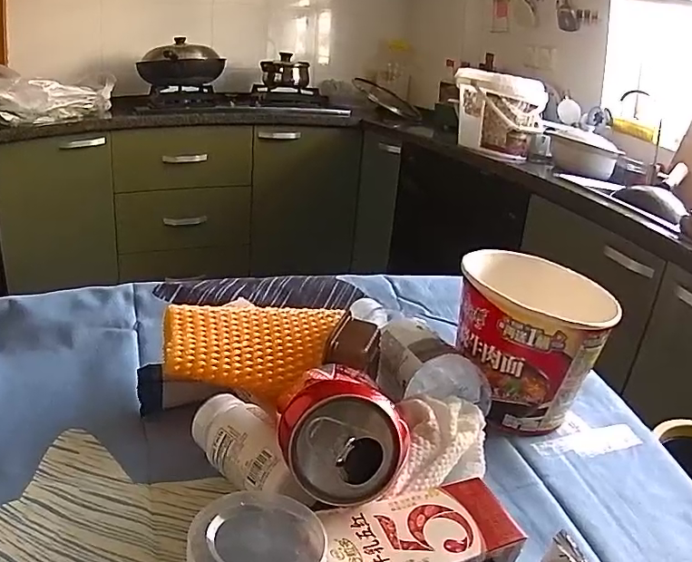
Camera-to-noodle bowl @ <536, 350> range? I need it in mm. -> 377mm
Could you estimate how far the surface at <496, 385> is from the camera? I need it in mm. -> 403mm
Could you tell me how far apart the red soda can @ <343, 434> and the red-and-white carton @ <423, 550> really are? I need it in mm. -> 72mm
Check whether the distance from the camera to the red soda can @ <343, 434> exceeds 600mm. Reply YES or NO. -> NO
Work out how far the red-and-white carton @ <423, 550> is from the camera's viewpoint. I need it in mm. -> 251mm
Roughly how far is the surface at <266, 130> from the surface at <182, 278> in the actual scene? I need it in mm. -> 605mm
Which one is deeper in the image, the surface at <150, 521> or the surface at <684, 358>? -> The surface at <684, 358>
